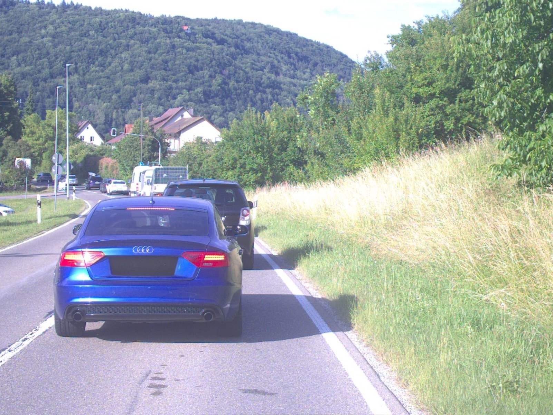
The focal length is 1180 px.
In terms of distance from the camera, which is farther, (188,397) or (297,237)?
(297,237)

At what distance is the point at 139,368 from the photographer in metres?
9.71

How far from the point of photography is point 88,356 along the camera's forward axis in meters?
10.5

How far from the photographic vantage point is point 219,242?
1094cm

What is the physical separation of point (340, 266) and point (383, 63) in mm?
40632

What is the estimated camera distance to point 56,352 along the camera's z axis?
1067cm

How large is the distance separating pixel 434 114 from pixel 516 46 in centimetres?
3051

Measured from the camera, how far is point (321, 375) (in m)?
9.46

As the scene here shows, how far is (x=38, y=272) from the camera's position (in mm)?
19624

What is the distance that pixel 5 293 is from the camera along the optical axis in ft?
53.0

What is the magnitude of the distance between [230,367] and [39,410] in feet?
7.47

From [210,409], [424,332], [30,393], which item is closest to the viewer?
[210,409]

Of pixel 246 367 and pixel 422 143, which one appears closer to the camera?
pixel 246 367

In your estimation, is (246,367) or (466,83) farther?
(466,83)

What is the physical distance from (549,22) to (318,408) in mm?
15038

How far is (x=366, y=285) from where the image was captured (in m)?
16.0

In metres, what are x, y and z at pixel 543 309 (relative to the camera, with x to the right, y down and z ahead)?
(2.49, 0.94, 11.03)

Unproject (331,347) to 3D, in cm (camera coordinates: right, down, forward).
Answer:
(52, 131, 1116)

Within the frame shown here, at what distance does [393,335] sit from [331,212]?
24311mm

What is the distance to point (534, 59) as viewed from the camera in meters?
23.2

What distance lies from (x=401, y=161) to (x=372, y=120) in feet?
8.24

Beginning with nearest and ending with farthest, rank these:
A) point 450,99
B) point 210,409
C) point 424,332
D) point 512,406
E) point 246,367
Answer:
point 512,406, point 210,409, point 246,367, point 424,332, point 450,99

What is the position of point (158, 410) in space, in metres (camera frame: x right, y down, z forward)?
(-0.80, 1.36, 7.99)
